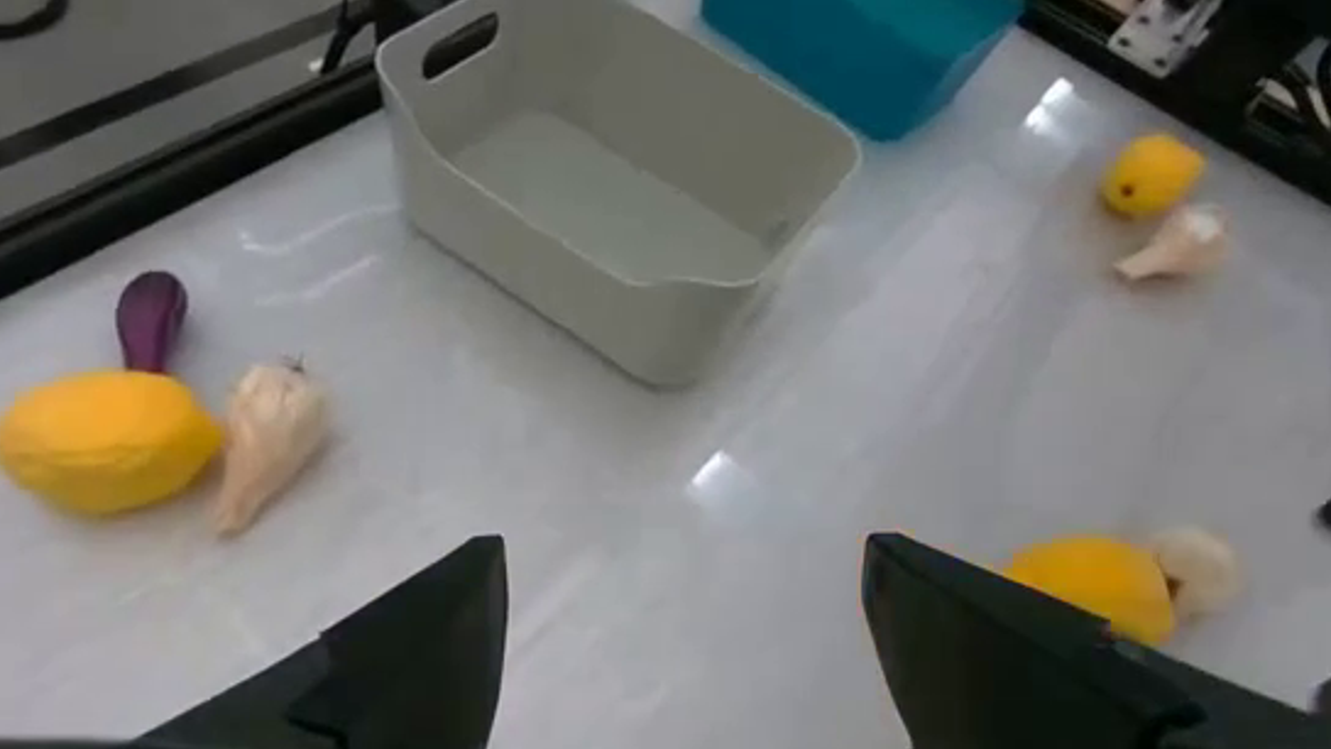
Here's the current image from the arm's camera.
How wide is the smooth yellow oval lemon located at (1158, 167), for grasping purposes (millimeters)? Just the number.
46

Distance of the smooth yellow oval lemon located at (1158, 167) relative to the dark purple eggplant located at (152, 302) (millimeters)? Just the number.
575

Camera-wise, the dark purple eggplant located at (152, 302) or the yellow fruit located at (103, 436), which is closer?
yellow fruit

